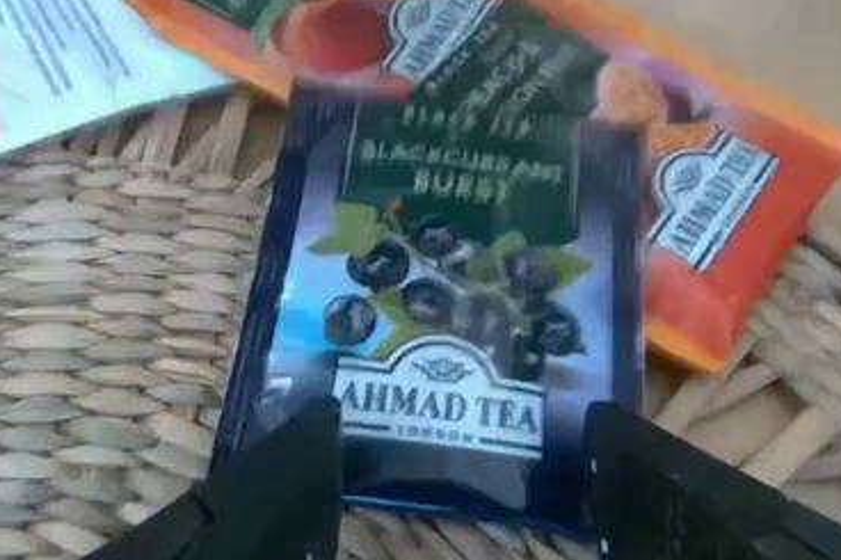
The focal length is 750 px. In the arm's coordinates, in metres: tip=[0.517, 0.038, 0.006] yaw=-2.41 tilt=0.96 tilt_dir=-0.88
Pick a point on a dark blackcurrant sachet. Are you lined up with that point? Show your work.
Dark blackcurrant sachet: at (451, 312)
Where the gripper would land if lowered straight down: (465, 461)
Error right in the picture ≈ -0.001 m
Error up in the picture ≈ 0.025 m
Picture right, in the arm's axes = (cos(yaw), sin(yaw)) = (cos(-2.41), sin(-2.41)) = (-0.744, -0.668)
Picture up, in the arm's axes = (-sin(yaw), cos(yaw)) = (0.668, -0.744)
Move = error right · picture right + error up · picture up = -0.001 · (-0.744, -0.668) + 0.025 · (0.668, -0.744) = (0.017, -0.018) m
New position = tip + move = (0.517, 0.038) + (0.017, -0.018) = (0.534, 0.020) m
Length of the move = √(0.017² + (-0.018)²) = 0.025 m
Lined up (within 0.02 m)? 0.025 ≥ 0.02, so no
